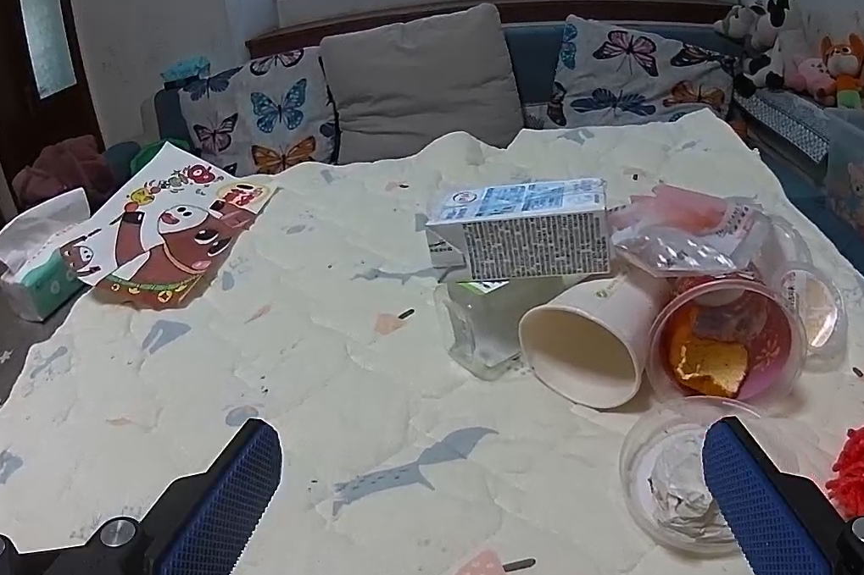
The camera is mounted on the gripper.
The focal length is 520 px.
In this shot, the vertical image direction of the tissue pack with respect to the tipped red snack tub @ column 727, row 340 is up.
Toward the quilted white table cover @ column 353, row 345, the milk carton @ column 523, row 231 needs a camera-frame move of 11.5 cm to the left, 7.4 cm down and 6.7 cm forward.
the depth move for the tissue pack to reach the tipped red snack tub @ column 727, row 340, relative to the camera, is closer
the depth move for the tissue pack to reach the tipped paper cup, relative to the camera, is closer
Considering only the image's vertical axis, the way the tissue pack lies from the tipped paper cup is up.
The tissue pack, as compared with the milk carton @ column 523, row 231, is found further to the left in the image.
Horizontal move in the image needed to bring the quilted white table cover @ column 353, row 345 to the tipped red snack tub @ column 727, row 340: right.
